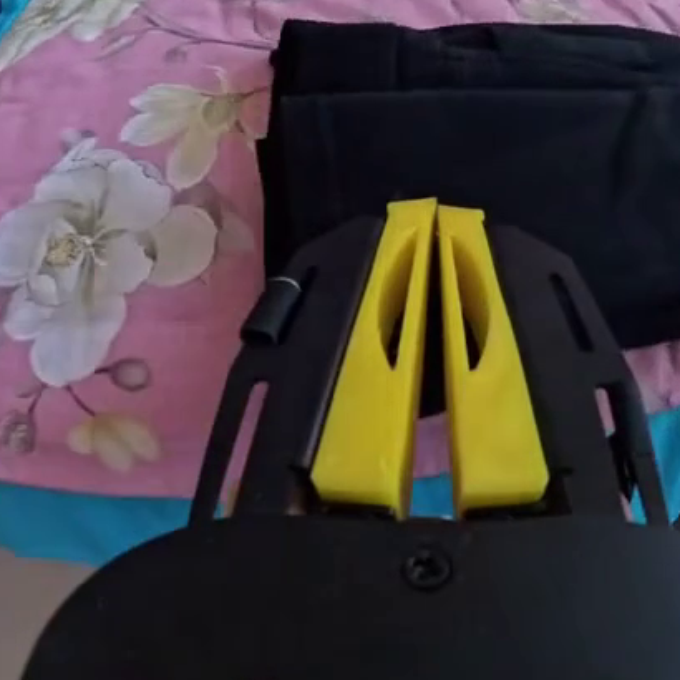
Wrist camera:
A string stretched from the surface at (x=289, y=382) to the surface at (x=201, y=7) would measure 13 inches.
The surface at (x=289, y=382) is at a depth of 3 inches.
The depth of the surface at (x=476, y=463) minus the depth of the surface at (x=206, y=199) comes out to -6 inches.
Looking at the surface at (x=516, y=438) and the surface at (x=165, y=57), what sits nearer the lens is the surface at (x=516, y=438).
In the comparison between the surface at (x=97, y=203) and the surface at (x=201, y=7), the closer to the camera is the surface at (x=97, y=203).
